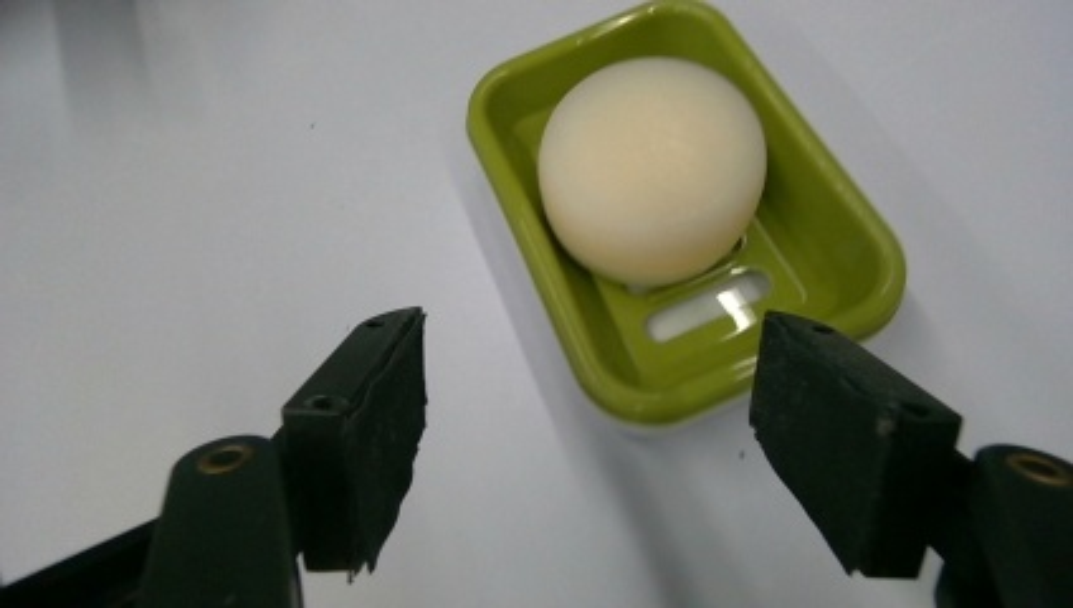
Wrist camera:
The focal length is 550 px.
the soap located at [651, 163] width estimate - 7 centimetres
the dish located at [494, 115] distance from viewpoint - 19 centimetres
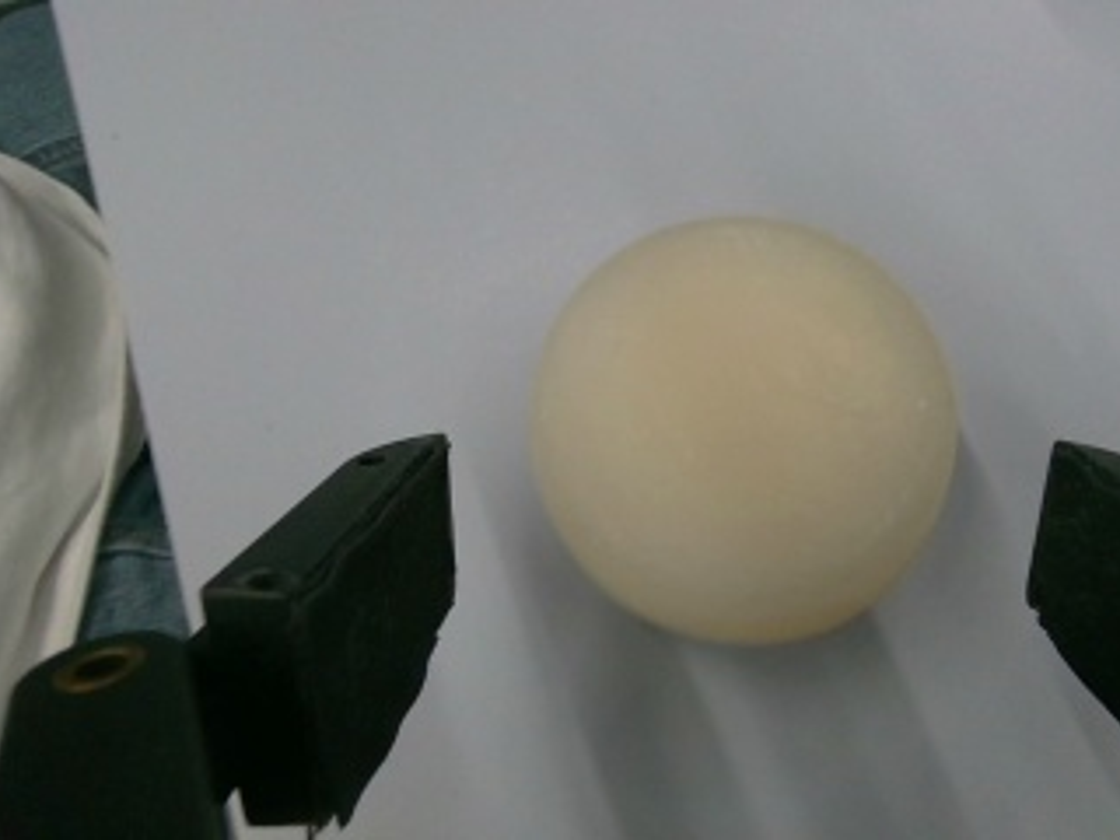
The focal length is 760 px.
the soap located at [740, 428] distance from viewpoint - 11 centimetres
